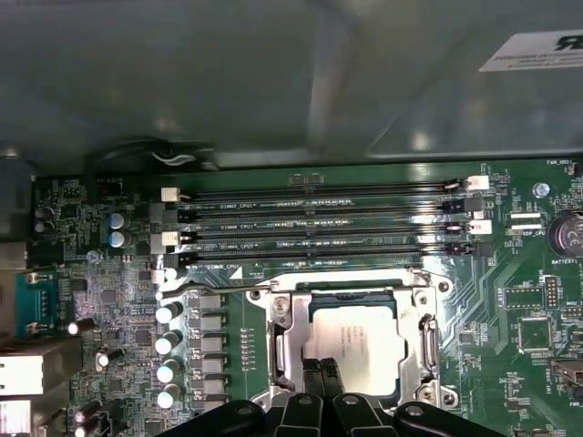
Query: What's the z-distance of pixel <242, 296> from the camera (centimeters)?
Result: 18.2 cm
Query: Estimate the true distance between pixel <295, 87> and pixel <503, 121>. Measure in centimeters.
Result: 8.0 cm
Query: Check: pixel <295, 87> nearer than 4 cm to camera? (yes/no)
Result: no
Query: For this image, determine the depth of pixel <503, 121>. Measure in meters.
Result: 0.127 m
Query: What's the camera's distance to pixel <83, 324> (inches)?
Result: 6.9 in
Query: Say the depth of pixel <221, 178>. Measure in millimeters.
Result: 183 mm
